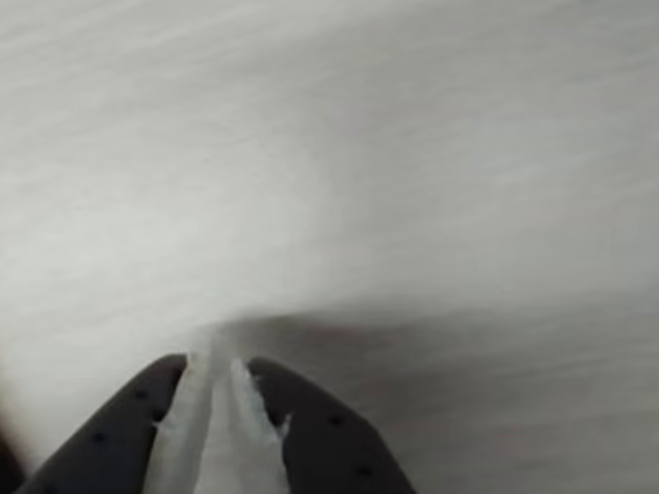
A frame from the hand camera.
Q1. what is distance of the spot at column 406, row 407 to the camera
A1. 0.148 metres

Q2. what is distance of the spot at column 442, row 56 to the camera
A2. 0.150 metres

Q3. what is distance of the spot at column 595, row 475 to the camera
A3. 0.148 metres

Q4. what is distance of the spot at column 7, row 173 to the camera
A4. 0.147 metres

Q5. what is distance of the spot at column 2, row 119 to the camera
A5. 0.148 metres

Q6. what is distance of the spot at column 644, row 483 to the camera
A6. 0.149 metres

